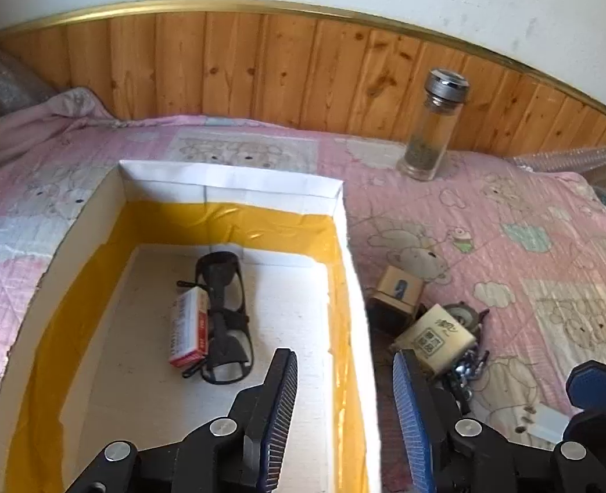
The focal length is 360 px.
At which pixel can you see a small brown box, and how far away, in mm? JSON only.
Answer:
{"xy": [398, 290], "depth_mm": 336}

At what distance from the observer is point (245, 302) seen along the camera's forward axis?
0.361 m

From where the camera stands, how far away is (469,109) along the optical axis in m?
0.622

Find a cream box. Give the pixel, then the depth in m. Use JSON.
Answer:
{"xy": [436, 338], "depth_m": 0.312}

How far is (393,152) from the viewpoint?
0.629 metres

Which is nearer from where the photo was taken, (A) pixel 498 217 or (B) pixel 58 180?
(B) pixel 58 180

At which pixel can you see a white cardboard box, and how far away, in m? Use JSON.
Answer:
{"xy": [229, 180], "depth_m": 0.320}

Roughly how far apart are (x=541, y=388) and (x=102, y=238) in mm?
482

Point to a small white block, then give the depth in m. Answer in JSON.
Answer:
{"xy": [544, 424], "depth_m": 0.265}

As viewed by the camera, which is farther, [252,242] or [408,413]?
[252,242]

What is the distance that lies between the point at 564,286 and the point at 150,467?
1.874 ft

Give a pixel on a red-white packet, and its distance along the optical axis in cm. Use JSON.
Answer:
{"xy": [187, 328], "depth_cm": 29.9}

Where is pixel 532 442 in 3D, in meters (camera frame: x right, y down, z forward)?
(0.228, 0.198, 0.268)

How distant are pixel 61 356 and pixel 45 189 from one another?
34.9 cm

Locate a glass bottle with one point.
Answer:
(431, 130)

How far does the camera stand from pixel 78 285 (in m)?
0.257

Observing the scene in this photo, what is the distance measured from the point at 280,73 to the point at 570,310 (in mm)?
602

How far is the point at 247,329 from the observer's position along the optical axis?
331 mm

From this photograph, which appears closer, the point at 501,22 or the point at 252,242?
the point at 252,242

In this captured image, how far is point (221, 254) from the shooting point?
369 millimetres

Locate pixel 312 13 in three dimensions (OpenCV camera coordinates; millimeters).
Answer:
(5, -381, 498)

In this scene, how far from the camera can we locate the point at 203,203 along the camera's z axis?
34.2cm

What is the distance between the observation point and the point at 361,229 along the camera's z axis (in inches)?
18.25
